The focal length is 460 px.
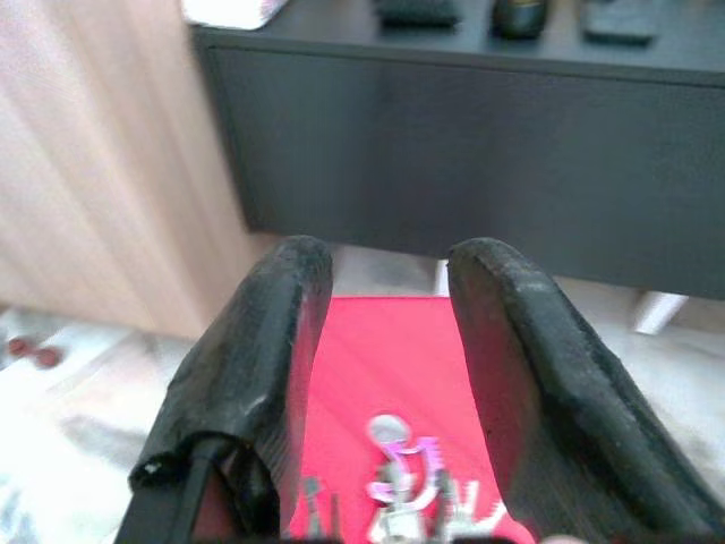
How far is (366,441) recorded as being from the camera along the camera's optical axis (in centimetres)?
33.6

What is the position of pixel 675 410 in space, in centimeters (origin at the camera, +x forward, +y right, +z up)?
(82.7, 56.7, -25.4)

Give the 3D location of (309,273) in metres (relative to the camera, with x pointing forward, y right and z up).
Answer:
(0.077, -0.009, -0.001)

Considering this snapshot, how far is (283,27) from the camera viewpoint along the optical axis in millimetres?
546

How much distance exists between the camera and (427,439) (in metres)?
0.335

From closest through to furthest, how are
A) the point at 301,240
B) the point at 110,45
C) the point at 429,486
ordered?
the point at 301,240, the point at 429,486, the point at 110,45

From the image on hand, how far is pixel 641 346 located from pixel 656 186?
500mm

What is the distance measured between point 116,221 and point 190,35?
24.7 cm

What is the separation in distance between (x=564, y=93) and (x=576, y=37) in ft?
0.247

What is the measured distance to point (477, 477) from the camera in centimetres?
31.3

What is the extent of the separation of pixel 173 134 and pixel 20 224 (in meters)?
0.293

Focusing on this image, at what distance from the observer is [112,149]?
48.8cm

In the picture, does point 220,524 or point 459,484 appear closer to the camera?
point 220,524

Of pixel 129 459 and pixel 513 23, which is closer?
pixel 513 23

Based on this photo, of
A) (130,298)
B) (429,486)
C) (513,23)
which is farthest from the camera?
(130,298)

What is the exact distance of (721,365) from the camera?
0.889m

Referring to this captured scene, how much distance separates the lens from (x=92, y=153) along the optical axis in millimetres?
501

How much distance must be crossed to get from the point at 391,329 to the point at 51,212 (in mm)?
497

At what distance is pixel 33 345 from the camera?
0.961 m

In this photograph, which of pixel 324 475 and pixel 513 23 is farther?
pixel 513 23

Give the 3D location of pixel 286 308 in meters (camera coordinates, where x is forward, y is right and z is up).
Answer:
(0.066, -0.011, -0.006)

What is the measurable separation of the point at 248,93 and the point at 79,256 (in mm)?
350

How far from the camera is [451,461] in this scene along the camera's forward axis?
1.055ft
